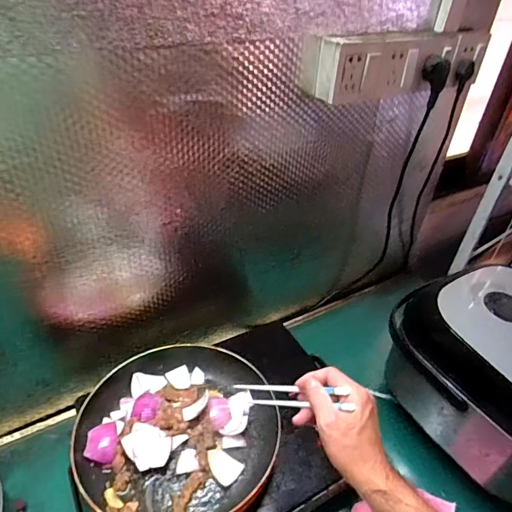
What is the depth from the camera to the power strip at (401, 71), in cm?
68.9
